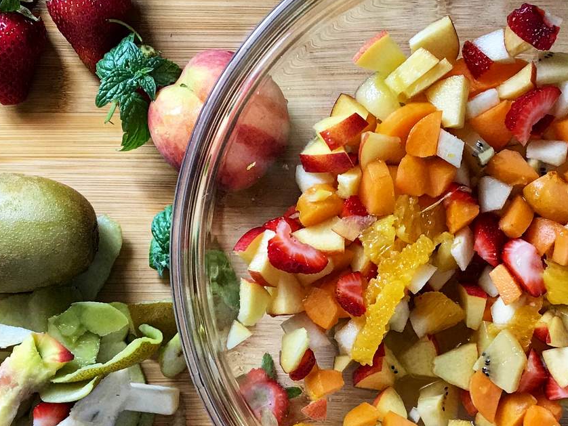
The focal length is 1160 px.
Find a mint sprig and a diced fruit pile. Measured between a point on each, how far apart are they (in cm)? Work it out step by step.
Mint sprig: at (133, 86), depth ~ 58.0 cm
Diced fruit pile: at (477, 239), depth ~ 56.1 cm
Gap across the image ~ 18.7 cm
Depth gap = 58.0 - 56.1 = 1.9 cm
Distance = sqrt(gap across the image**2 + depth gap**2) = sqrt(18.7**2 + 1.9**2) = 18.8 cm
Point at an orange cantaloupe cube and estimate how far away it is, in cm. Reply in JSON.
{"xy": [554, 198], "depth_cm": 54.9}
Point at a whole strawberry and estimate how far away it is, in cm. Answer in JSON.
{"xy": [5, 43], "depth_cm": 57.8}
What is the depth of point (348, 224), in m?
0.552
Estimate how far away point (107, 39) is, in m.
0.587
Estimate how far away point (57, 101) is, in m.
0.607
